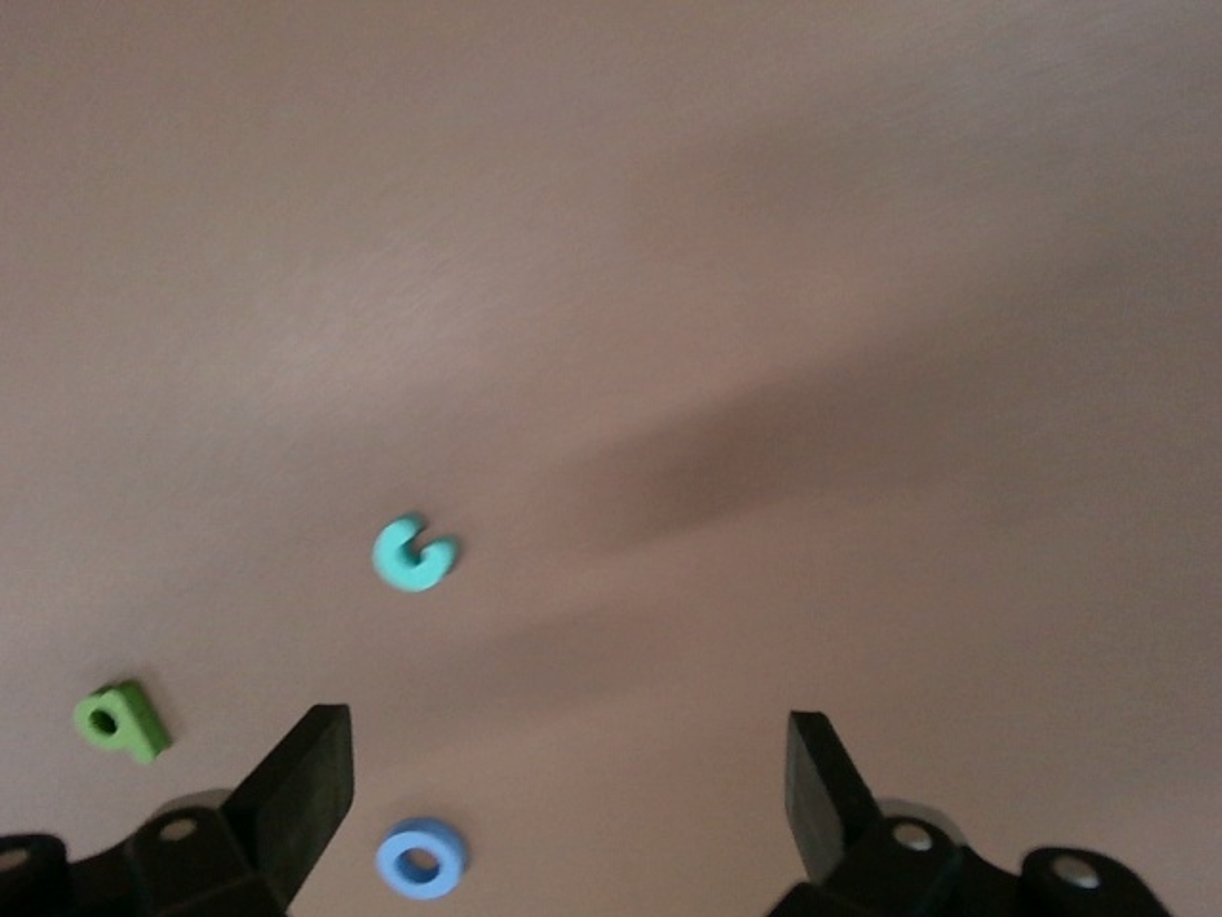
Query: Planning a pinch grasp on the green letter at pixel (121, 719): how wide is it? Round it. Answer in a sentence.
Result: To grasp the green letter at pixel (121, 719), the gripper must open about 3 cm.
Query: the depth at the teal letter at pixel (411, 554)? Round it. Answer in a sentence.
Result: The camera is separated from the teal letter at pixel (411, 554) by 26 cm.
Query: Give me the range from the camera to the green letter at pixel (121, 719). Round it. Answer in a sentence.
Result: Relative to the camera, the green letter at pixel (121, 719) sits at a depth of 29 cm.
